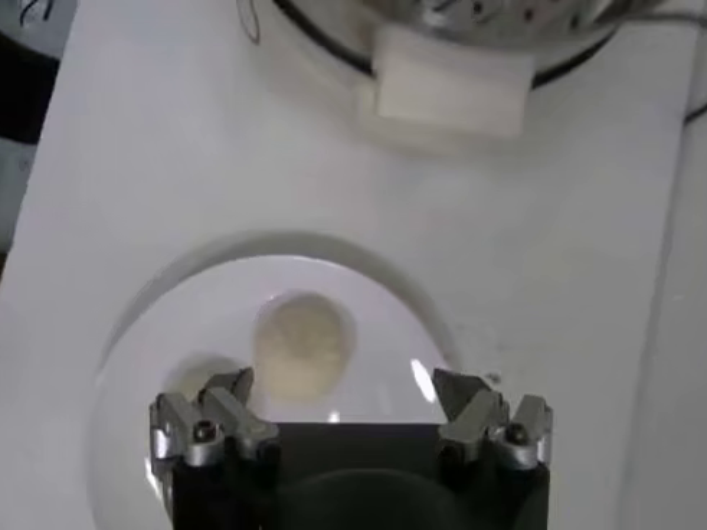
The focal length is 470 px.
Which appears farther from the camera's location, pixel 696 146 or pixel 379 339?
pixel 696 146

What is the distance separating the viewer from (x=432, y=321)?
1.381ft

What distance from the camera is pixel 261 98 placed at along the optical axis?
405mm

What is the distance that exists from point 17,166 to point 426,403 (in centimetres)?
82.1

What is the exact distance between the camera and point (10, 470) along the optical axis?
1.165 feet

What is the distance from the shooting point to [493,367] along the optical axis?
0.430 m

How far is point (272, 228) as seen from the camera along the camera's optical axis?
40.1cm

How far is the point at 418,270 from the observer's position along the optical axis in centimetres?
42.2

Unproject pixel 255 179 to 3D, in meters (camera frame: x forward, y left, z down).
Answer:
(0.401, 0.085, -0.073)

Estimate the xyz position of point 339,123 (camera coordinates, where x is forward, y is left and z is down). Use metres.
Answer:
(0.415, 0.013, -0.125)

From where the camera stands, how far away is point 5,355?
1.178ft

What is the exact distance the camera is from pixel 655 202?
465 millimetres

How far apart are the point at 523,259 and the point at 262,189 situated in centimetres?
24.3

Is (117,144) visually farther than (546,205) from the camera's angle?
No

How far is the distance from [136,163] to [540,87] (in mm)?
368

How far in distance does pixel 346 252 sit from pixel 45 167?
261 millimetres

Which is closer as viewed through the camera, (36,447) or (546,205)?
(36,447)

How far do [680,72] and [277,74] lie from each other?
1.277 feet

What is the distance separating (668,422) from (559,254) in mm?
189

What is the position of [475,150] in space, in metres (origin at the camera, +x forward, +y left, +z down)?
(0.436, -0.110, -0.104)

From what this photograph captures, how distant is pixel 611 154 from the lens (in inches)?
18.08
